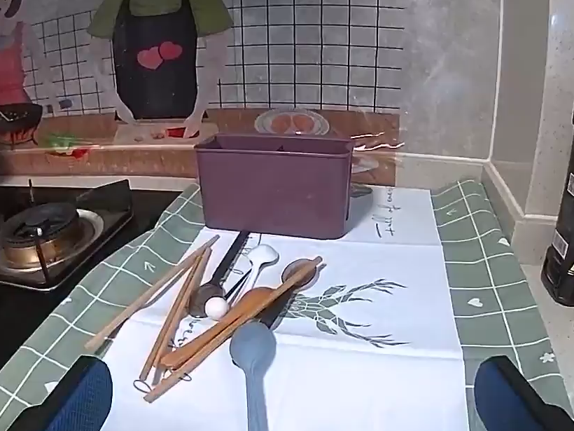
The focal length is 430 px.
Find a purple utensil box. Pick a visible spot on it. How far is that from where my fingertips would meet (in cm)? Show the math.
Where the fingertips would meet: at (297, 351), depth: about 12.9 cm
Purple utensil box: at (266, 185), depth: about 50.1 cm
Forward = object depth - fingertip depth = 50.1 - 12.9 = 37.2 cm
Right of the fingertips: about -3.3 cm
Down from the fingertips: about -9.1 cm
Distance = sqrt(forward^2 + right^2 + down^2) = sqrt(37.2^2 + (-3.3)^2 + (-9.1)^2) = 38.4 cm
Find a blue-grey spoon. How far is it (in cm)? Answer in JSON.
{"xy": [254, 343], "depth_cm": 33.2}
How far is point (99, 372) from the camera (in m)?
0.097
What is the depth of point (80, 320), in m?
0.364
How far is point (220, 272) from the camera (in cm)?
44.8
